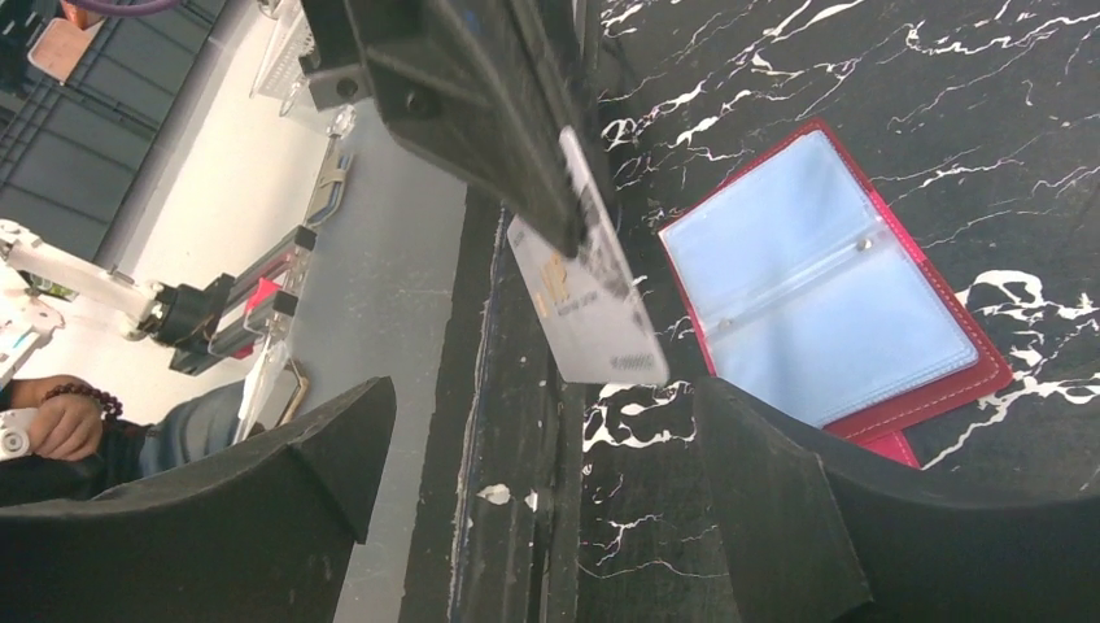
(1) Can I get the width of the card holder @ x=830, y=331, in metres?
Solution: ~0.098 m
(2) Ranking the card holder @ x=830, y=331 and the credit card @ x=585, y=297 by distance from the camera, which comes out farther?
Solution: The card holder
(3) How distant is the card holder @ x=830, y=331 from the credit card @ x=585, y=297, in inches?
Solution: ~6.3 in
